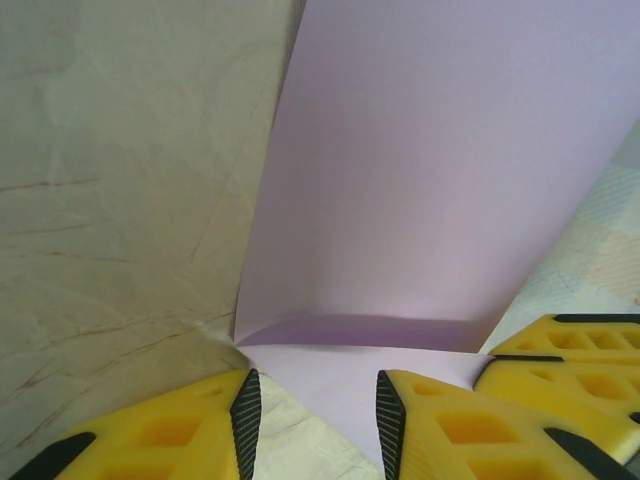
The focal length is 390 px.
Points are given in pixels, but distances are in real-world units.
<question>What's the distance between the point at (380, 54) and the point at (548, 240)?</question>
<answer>0.154 m</answer>
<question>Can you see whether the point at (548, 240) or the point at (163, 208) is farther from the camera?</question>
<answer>The point at (548, 240)</answer>
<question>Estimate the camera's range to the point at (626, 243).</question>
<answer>0.313 m</answer>
